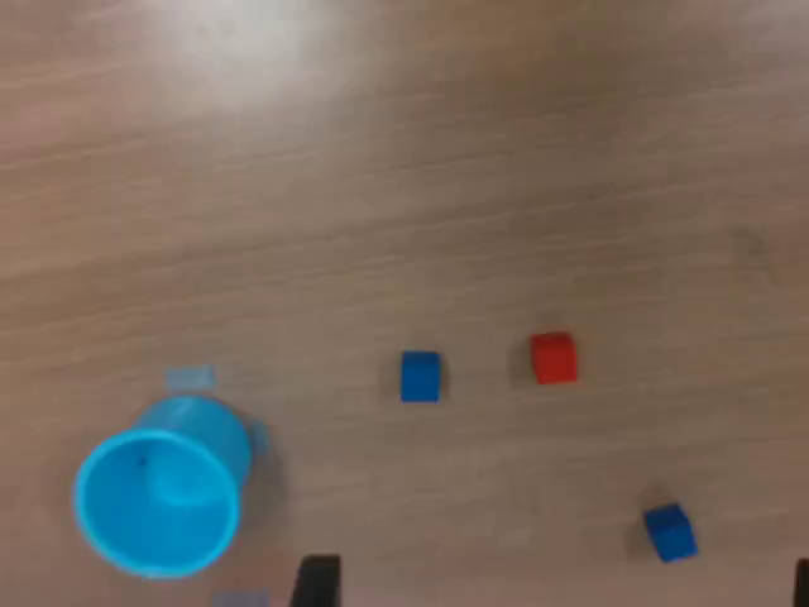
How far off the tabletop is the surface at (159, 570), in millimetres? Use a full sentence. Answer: Relative to the tabletop, the height of the surface at (159, 570) is 78 millimetres.
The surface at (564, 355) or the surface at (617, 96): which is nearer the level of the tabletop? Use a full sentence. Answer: The one that's lower is the surface at (617, 96).
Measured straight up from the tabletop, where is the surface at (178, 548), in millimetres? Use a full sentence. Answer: The surface at (178, 548) is 58 millimetres above the tabletop.
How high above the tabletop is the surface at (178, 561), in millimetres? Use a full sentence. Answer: The surface at (178, 561) is 70 millimetres above the tabletop.
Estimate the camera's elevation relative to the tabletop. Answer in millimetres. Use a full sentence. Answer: The lens's height over the tabletop is 493 millimetres.
